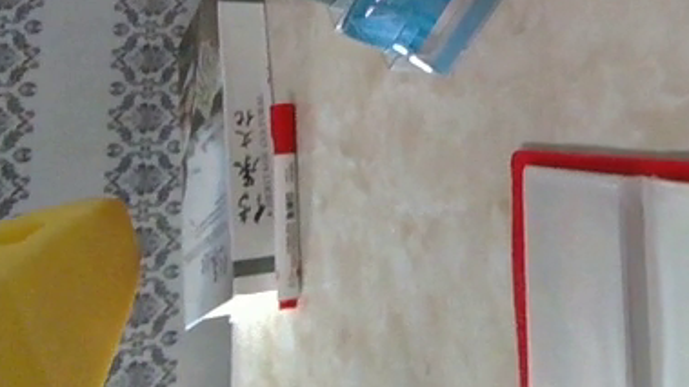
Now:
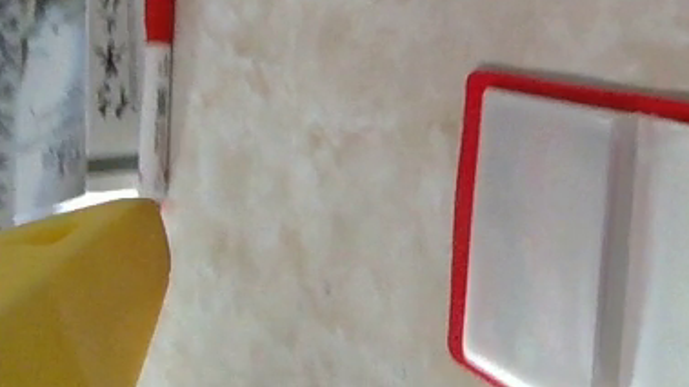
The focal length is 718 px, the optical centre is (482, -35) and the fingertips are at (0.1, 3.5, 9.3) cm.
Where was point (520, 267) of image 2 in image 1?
[566, 329]
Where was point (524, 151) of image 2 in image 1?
[558, 219]
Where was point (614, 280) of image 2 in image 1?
[638, 337]
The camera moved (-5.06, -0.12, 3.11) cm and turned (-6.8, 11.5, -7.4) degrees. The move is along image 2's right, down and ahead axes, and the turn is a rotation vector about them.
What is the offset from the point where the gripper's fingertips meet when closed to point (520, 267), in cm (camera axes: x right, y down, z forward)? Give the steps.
In image 1: (566, 329)
Lens distortion: small
With the camera's turn undone = (566, 329) rotated by (6.8, -11.5, 7.4) degrees = (381, 227)
Parallax in x = 381 − 520 = -139 px
Pixels from centre = 381 − 482 = -101 px
Depth = (focal length × move right − pixels from centre × move ahead) ÷ parallax = (718 × (-5.06) − (-101) × 3.11) ÷ (-139) = (-3633.08 − (-314.11)) ÷ (-139) = -3318.97 ÷ (-139) = 23.9 cm
Right of the camera = (x − centre x) × depth ÷ focal length = (520 − 482) × 23.9 ÷ 718 = 1.3 cm
Down from the camera = (y − centre y) × depth ÷ focal length = (267 − (-35)) × 23.9 ÷ 718 = 10.1 cm
From the fingertips = (right, down, depth) − fingertips = (1.3, 10.1, 23.9) − (0.1, 3.5, 9.3) = (1.2, 6.6, 14.6) cm
Between the fingers? no
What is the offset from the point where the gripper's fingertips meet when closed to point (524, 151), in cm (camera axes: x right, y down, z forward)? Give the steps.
In image 1: (558, 219)
Lens distortion: small
With the camera's turn undone = (558, 219) rotated by (6.8, -11.5, 7.4) degrees = (387, 125)
Parallax in x = 387 − 524 = -137 px
Pixels from centre = 387 − 482 = -95 px
Depth = (focal length × move right − pixels from centre × move ahead) ÷ parallax = (718 × (-5.06) − (-95) × 3.11) ÷ (-137) = (-3633.08 − (-295.45)) ÷ (-137) = -3337.63 ÷ (-137) = 24.4 cm
Right of the camera = (x − centre x) × depth ÷ focal length = (524 − 482) × 24.4 ÷ 718 = 1.4 cm
Down from the camera = (y − centre y) × depth ÷ focal length = (151 − (-35)) × 24.4 ÷ 718 = 6.3 cm
From the fingertips = (right, down, depth) − fingertips = (1.4, 6.3, 24.4) − (0.1, 3.5, 9.3) = (1.3, 2.8, 15.1) cm
Between the fingers? no
